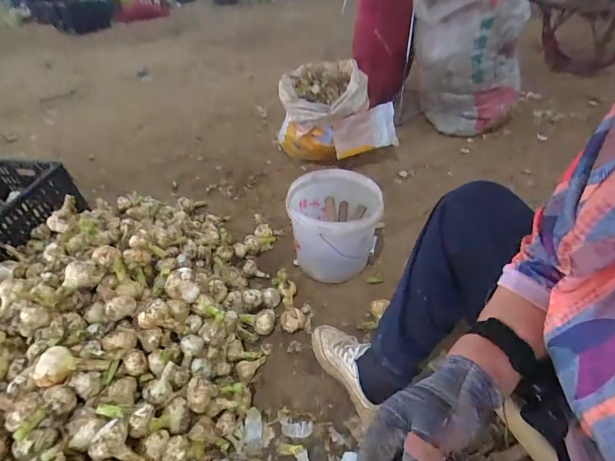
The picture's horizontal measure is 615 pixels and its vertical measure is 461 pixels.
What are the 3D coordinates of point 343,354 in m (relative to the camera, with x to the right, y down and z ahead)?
(0.072, 0.248, 0.660)

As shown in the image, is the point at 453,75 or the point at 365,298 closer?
the point at 365,298

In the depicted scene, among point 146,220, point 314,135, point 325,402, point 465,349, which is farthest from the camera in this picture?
point 314,135

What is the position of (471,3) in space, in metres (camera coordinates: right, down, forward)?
(0.519, -0.720, 1.047)

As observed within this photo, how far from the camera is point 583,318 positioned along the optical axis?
10.46 inches

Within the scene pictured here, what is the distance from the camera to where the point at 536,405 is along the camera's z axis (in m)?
0.312

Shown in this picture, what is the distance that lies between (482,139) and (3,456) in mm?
1613

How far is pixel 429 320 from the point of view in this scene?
579mm

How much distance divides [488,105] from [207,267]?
122.8 centimetres

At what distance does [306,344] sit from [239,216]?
0.570 meters

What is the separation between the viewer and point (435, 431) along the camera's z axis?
0.275 meters

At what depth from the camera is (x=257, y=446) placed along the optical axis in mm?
612

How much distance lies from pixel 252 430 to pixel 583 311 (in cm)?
57.3

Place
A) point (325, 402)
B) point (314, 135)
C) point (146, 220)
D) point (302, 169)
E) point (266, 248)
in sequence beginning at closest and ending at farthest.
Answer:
1. point (325, 402)
2. point (146, 220)
3. point (266, 248)
4. point (314, 135)
5. point (302, 169)

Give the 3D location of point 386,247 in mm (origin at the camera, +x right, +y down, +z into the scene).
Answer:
(248, 54, 1036)

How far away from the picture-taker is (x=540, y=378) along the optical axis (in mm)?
314

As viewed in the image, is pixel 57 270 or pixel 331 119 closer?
pixel 57 270

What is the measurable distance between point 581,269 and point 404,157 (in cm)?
109.2

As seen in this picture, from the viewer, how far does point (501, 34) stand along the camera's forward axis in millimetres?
1154

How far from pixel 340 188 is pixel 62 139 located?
134.5 cm

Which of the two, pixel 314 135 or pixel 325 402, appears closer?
pixel 325 402

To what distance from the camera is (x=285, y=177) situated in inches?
50.14

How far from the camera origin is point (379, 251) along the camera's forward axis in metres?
1.034
